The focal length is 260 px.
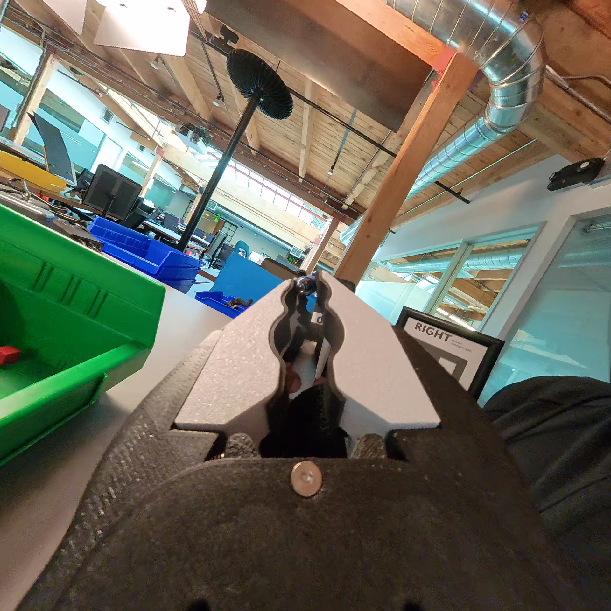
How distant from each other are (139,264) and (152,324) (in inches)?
22.31

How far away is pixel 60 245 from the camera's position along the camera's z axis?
0.216 m

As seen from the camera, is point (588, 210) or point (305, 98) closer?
point (588, 210)

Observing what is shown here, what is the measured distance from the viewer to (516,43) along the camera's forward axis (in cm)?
132.7

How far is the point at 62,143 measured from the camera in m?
2.242

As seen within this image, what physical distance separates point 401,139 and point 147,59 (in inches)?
189.20

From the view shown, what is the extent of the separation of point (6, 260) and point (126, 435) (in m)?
0.260

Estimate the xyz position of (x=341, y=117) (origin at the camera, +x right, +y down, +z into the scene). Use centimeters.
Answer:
(50.9, -264.9, 361.3)

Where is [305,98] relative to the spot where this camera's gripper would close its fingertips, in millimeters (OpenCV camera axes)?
(-2, -2534, 3007)

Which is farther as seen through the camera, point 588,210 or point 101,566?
point 588,210

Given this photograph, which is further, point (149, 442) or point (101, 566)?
point (149, 442)

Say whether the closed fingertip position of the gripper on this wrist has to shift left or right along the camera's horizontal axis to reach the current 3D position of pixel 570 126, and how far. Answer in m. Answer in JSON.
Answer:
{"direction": "right", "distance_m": 1.835}

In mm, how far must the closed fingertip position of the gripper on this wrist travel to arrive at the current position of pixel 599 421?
326

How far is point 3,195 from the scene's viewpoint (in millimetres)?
418

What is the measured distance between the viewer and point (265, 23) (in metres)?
1.926

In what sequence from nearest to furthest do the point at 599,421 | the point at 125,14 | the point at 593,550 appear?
the point at 593,550
the point at 599,421
the point at 125,14

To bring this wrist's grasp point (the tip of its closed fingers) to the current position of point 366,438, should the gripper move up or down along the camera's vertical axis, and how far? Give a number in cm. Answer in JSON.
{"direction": "down", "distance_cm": 4.7}

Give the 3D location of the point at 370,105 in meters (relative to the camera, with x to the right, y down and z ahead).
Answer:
(0.515, -1.591, 2.039)

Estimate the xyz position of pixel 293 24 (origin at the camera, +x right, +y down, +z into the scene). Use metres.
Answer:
(-0.090, -2.126, 1.936)

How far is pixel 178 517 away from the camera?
0.149 feet

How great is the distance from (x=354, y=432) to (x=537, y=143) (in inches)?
144.87

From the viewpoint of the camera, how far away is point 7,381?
183mm

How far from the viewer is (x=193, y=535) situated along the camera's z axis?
4.3 cm

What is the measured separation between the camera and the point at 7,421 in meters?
0.112

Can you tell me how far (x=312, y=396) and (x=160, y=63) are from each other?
658.6 cm

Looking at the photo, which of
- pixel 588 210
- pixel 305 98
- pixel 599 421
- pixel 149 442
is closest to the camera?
pixel 149 442

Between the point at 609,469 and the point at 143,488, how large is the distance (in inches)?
13.07
